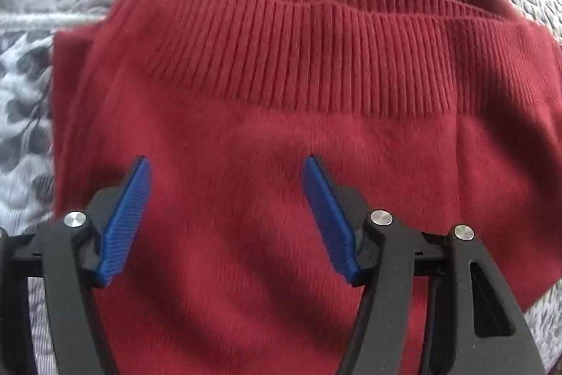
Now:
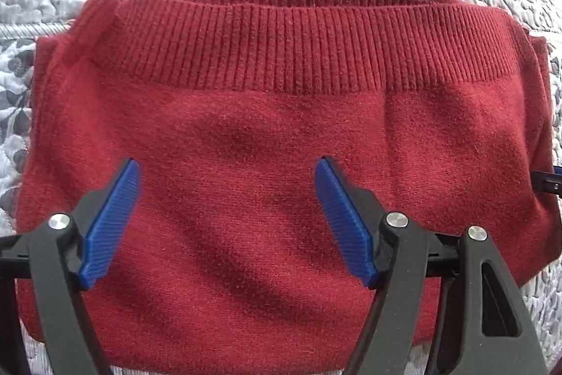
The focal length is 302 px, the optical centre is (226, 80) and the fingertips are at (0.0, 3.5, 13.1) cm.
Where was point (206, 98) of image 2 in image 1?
[287, 120]
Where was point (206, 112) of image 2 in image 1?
[289, 139]
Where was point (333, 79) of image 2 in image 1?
[417, 101]
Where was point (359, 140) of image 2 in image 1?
[438, 167]
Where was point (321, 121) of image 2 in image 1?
[405, 148]
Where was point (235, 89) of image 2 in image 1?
[320, 109]
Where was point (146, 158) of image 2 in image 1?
[216, 192]
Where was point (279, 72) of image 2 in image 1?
[364, 89]
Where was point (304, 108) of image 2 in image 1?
[390, 134]
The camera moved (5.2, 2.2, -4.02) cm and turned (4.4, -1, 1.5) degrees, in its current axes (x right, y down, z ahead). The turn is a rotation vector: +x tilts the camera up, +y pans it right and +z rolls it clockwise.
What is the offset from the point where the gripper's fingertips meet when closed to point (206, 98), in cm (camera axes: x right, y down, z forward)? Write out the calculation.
Match in image 1: (287, 120)
Lens distortion: small
With the camera's turn undone = (287, 120) rotated by (-4.4, 1, -1.5) degrees = (295, 142)
Parallax in x = 295 - 206 = 89 px
Pixels from centre = 295 - 226 = 69 px
Depth = (focal length * move right - pixels from centre * move ahead) / parallax = (302 * 5.2 - 69 * (-4.02)) / 89 = (1570.4 - (-277.38)) / 89 = 1847.78 / 89 = 20.8 cm
Right of the camera = (x - centre x) * depth / focal length = (206 - 226) * 20.8 / 302 = -1.4 cm
Down from the camera = (y - centre y) * depth / focal length = (98 - 80) * 20.8 / 302 = 1.2 cm
Offset = (right, down, depth) - fingertips = (-1.4, 1.2, 20.8) - (0.0, 3.5, 13.1) = (-1.4, -2.3, 7.7) cm
Between the fingers? no
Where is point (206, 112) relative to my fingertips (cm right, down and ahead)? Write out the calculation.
Match in image 1: (289, 139)
Lens distortion: small
With the camera's turn undone = (289, 139) rotated by (-4.4, 1, -1.5) degrees = (298, 162)
Parallax in x = 298 - 206 = 92 px
Pixels from centre = 298 - 226 = 72 px
Depth = (focal length * move right - pixels from centre * move ahead) / parallax = (302 * 5.2 - 72 * (-4.02)) / 92 = (1570.4 - (-289.44)) / 92 = 1859.84 / 92 = 20.2 cm
Right of the camera = (x - centre x) * depth / focal length = (206 - 226) * 20.2 / 302 = -1.3 cm
Down from the camera = (y - centre y) * depth / focal length = (112 - 80) * 20.2 / 302 = 2.1 cm
Offset = (right, down, depth) - fingertips = (-1.3, 2.1, 20.2) - (0.0, 3.5, 13.1) = (-1.3, -1.4, 7.1) cm
Between the fingers? no
